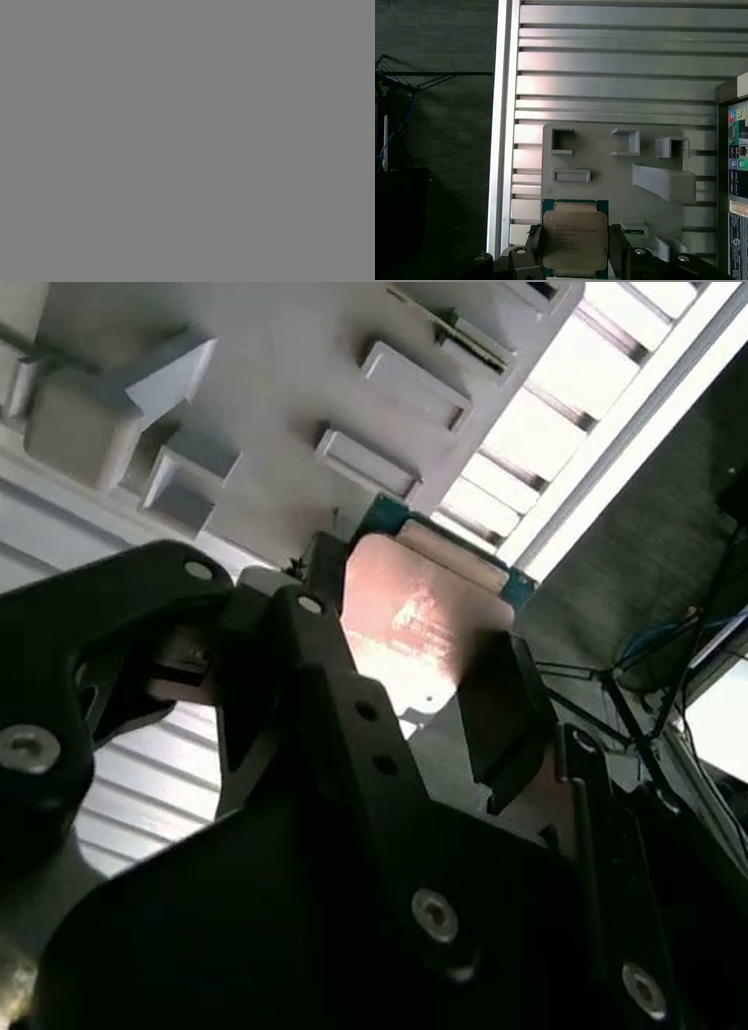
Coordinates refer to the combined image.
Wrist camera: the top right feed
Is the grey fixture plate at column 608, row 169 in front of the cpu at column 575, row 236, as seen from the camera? No
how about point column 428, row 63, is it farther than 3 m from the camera No
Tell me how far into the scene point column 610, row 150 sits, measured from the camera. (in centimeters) 36.1
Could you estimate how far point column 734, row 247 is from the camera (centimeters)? 33.8
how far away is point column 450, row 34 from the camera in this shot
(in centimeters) 128.2
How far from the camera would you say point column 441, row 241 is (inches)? 47.3
